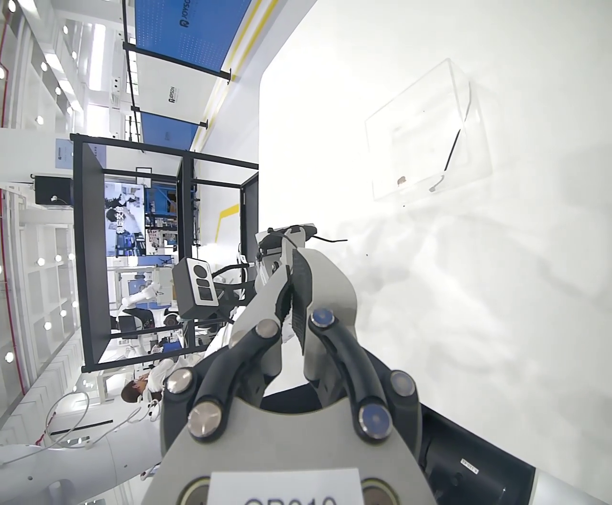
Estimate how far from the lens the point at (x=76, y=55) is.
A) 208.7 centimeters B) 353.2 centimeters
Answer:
B
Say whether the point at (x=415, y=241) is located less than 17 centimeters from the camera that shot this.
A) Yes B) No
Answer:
B
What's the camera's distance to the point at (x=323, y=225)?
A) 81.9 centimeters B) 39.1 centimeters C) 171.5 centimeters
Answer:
B
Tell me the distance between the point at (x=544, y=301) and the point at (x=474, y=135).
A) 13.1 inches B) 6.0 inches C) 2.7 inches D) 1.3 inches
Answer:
B
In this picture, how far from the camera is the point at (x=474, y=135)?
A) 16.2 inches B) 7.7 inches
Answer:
B
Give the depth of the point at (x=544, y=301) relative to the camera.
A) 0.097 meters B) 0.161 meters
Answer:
B
